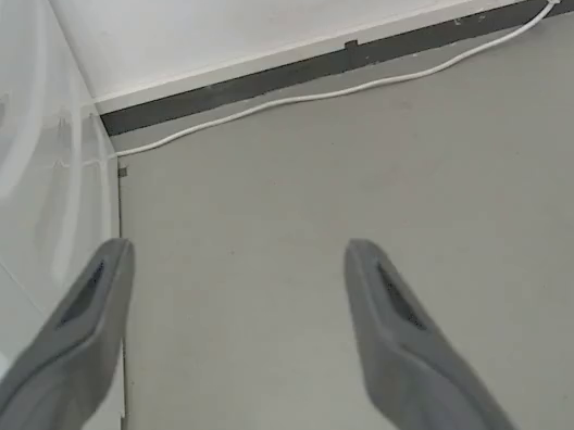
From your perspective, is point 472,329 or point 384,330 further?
point 472,329

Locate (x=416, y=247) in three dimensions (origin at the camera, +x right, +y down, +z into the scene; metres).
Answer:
(0.145, 0.036, 0.624)

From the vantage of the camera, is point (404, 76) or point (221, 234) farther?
point (404, 76)

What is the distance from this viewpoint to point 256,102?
830 mm

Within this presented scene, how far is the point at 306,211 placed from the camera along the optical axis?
2.225 feet

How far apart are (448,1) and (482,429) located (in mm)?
855

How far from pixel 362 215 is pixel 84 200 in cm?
32.9

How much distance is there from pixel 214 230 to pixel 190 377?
0.663ft

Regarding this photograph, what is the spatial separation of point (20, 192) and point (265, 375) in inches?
11.64

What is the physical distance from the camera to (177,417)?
0.510 m

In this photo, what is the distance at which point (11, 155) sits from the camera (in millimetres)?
386

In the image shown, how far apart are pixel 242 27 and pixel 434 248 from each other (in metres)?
0.408

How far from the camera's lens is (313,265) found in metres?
0.621

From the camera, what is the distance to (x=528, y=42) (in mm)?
861

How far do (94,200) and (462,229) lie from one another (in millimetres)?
428

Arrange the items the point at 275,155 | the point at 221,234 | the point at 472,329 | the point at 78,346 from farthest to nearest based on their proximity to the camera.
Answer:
the point at 275,155
the point at 221,234
the point at 472,329
the point at 78,346

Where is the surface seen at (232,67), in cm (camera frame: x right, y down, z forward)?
(-8.4, -22.1, 78.8)

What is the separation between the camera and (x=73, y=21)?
692 millimetres

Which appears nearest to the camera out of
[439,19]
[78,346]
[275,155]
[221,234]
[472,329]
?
[78,346]

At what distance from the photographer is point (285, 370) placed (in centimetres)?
53.6

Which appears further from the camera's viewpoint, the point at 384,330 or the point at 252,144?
the point at 252,144

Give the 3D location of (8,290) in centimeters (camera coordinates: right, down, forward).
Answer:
(-18.0, 4.8, 32.2)

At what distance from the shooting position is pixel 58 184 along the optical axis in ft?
1.586
